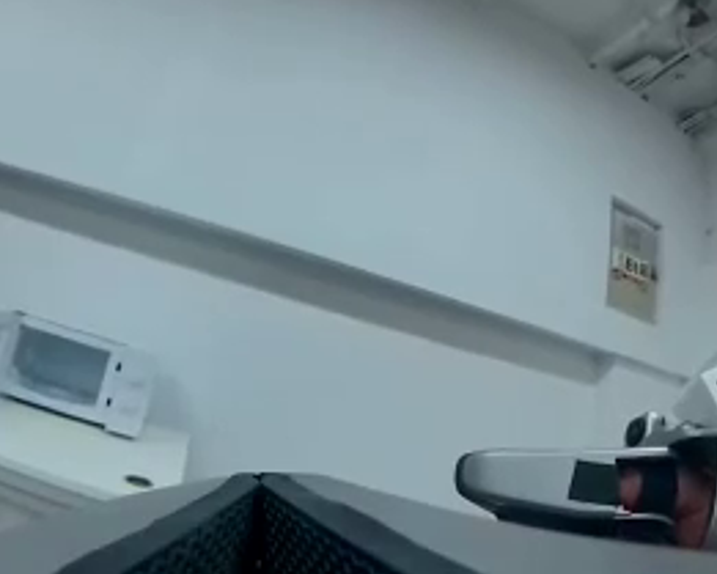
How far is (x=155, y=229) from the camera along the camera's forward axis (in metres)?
1.398

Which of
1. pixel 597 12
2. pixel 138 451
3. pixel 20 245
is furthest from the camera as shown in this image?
pixel 597 12

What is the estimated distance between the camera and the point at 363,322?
163.6cm

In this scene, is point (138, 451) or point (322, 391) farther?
point (322, 391)

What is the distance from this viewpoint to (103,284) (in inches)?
51.67

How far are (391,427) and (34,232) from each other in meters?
1.591

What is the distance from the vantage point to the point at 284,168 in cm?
144.2

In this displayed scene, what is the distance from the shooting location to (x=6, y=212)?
3.942 feet

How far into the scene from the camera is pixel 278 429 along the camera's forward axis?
1.483 metres

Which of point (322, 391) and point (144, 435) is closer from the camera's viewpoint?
point (144, 435)

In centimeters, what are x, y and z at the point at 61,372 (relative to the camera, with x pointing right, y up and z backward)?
(-97.2, -30.1, -113.8)

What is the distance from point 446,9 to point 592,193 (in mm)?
1128

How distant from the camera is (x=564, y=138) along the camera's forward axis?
1960 mm

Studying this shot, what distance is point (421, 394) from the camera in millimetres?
1689

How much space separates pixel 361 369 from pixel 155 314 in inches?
31.88

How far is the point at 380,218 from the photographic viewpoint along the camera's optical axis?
1555mm

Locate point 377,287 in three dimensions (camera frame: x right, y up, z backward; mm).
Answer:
(78, 0, -1670)

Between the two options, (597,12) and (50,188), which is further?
(597,12)

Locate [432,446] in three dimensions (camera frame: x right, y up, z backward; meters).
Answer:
(0.318, -0.651, -1.687)

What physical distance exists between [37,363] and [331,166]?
1.269 meters

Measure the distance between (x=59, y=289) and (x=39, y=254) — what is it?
163 mm

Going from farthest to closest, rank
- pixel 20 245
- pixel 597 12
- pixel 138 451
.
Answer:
pixel 597 12, pixel 20 245, pixel 138 451

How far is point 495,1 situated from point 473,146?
0.954 m
